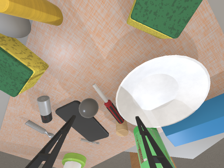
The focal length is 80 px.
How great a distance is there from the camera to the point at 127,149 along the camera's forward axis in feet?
0.94

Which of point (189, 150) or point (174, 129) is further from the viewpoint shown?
point (189, 150)

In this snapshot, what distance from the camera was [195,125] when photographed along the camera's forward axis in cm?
16.2

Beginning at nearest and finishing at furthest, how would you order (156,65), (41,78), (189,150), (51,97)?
1. (156,65)
2. (41,78)
3. (51,97)
4. (189,150)

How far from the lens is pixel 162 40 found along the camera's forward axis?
5.02 inches

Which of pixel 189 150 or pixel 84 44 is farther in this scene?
pixel 189 150

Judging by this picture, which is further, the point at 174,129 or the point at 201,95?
the point at 174,129

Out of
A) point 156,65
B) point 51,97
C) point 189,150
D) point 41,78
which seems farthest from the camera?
point 189,150

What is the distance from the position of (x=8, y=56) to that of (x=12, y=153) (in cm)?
46.9

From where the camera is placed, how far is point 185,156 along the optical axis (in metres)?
0.31

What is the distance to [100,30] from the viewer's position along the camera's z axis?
12.4 centimetres

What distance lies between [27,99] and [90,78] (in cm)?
16.6

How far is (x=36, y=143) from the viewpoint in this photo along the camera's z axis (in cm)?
28.7

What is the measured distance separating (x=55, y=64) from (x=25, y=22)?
0.208 ft

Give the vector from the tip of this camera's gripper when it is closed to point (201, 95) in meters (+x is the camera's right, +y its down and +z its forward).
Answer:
(0.173, -0.035, 0.004)

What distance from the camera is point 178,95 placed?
0.17 metres

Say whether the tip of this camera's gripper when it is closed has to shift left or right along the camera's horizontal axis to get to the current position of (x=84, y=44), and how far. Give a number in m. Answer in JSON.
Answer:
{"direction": "left", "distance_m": 0.034}

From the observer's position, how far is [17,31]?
0.10 metres

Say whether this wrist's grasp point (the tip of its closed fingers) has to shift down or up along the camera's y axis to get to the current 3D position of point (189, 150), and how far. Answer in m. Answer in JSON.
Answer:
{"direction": "down", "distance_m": 0.174}

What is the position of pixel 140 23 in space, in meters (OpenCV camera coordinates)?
(0.032, -0.068, 0.092)

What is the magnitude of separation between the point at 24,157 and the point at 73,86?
45.0 centimetres

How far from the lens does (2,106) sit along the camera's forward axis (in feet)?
0.68

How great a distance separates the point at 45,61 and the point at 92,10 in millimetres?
116

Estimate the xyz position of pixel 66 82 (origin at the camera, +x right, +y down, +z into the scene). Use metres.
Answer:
(-0.093, -0.002, 0.168)

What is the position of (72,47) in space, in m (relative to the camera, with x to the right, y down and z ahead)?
(-0.066, -0.061, 0.136)

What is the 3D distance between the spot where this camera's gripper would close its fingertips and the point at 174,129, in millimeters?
158

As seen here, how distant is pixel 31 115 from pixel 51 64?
6.68 inches
